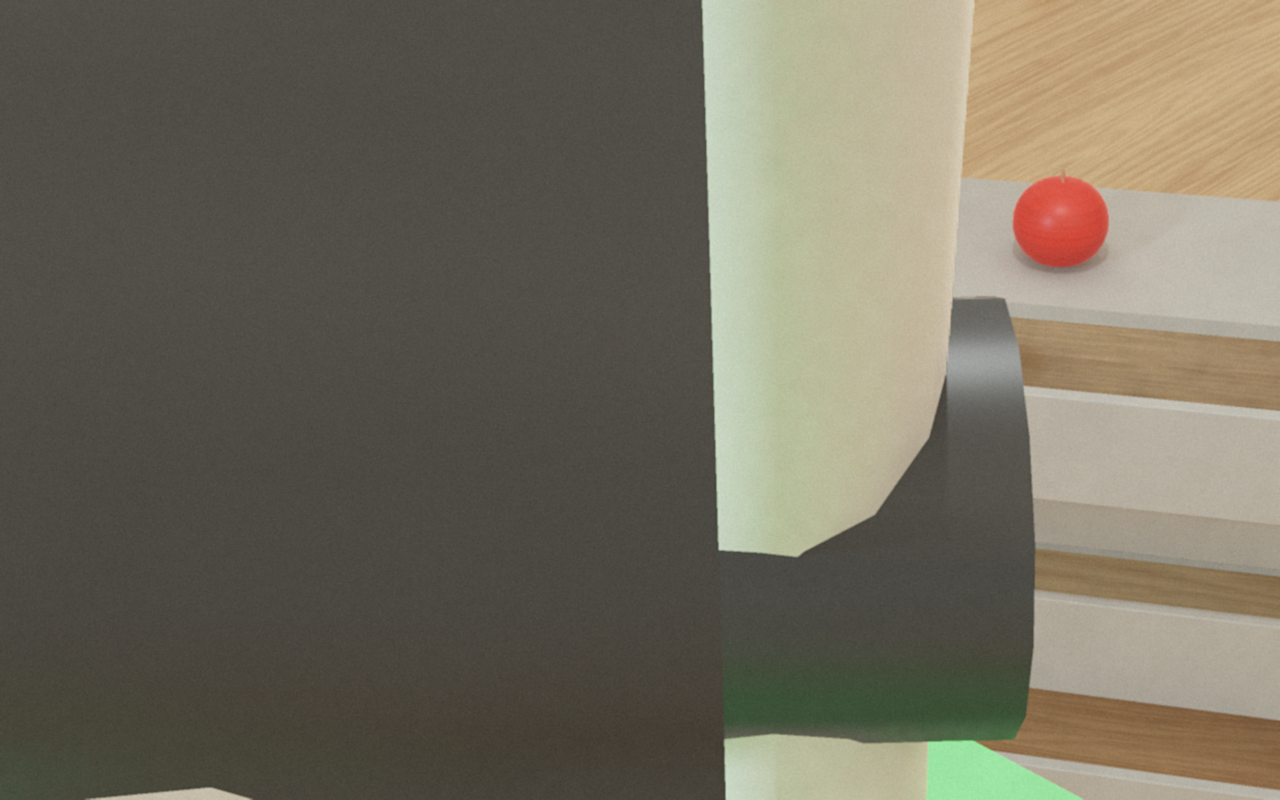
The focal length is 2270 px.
Q: Find the distance between the point at 172,79 and the point at 532,91.
1) 5.1 centimetres
2) 2.3 centimetres
3) 11.0 centimetres
4) 23.7 centimetres
A: 2
Q: What's the distance from my viewpoint to the point at 532,91?
1) 14.4 centimetres
2) 25.6 centimetres
3) 45.2 centimetres
A: 1
Q: How far does the point at 1089,664 sit from the point at 393,23?
1) 295.5 centimetres
2) 166.4 centimetres
3) 931.2 centimetres
4) 524.6 centimetres
A: 2
Q: What distance separates the point at 896,794 from the point at 647,40?
1) 16.2 centimetres
2) 29.2 centimetres
3) 9.0 centimetres
4) 5.0 centimetres
A: 2
Q: The point at 393,23 or the point at 922,772: which one is farther away from the camera?
1) the point at 922,772
2) the point at 393,23
A: 1
Q: Camera distance of the point at 647,40?
1) 14.6 centimetres
2) 6.8 centimetres
A: 1
